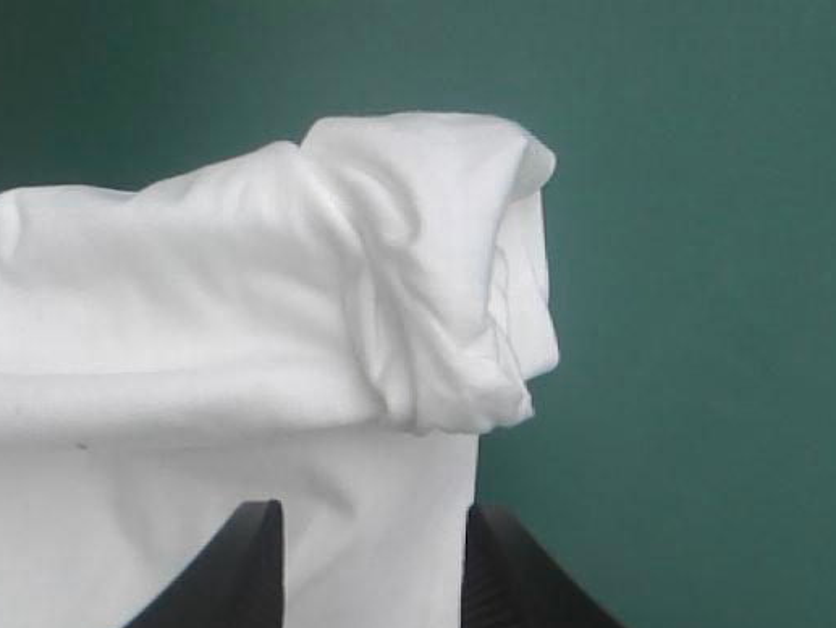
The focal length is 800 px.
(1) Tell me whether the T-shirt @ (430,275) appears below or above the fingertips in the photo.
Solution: above
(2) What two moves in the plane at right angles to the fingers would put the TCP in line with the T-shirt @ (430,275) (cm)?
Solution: right 1.2; up 3.1
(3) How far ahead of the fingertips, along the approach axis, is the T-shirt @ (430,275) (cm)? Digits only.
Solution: 5.1
